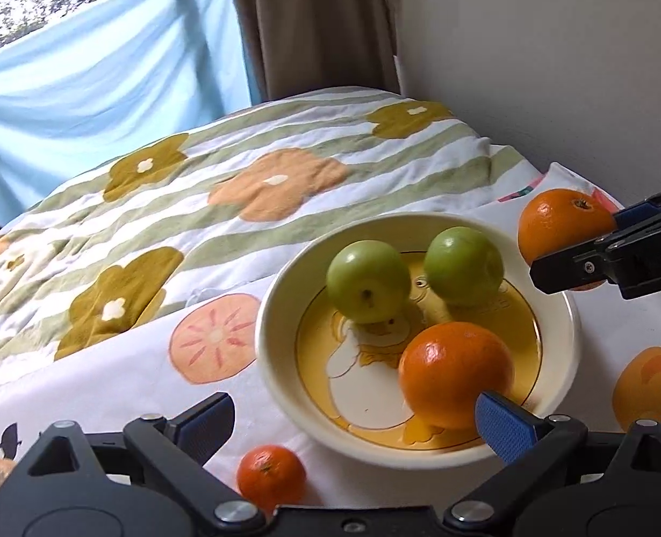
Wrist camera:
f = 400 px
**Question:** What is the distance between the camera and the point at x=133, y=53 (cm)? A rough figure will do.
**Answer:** About 119 cm.

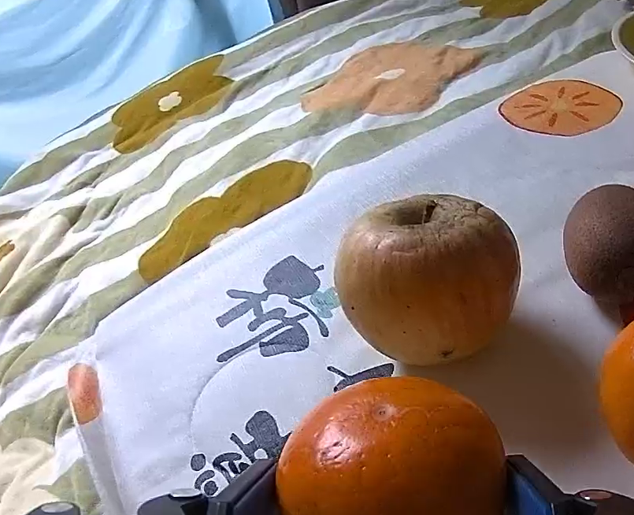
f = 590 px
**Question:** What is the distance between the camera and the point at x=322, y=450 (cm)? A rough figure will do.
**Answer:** About 12 cm.

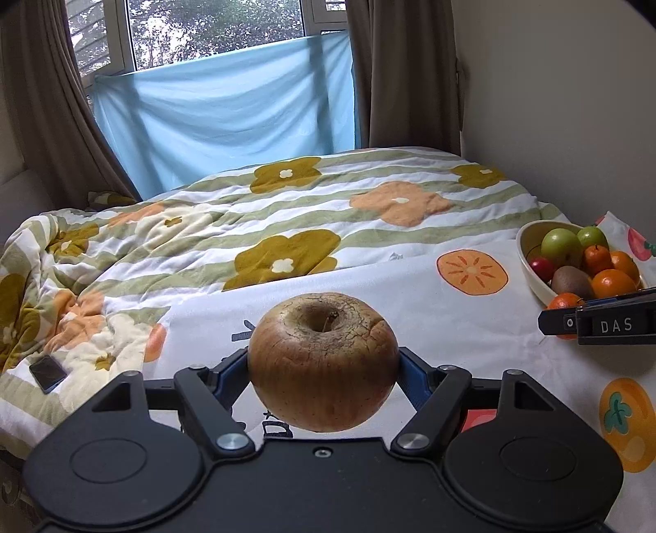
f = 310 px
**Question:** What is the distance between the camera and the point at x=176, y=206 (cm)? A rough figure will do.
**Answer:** About 100 cm.

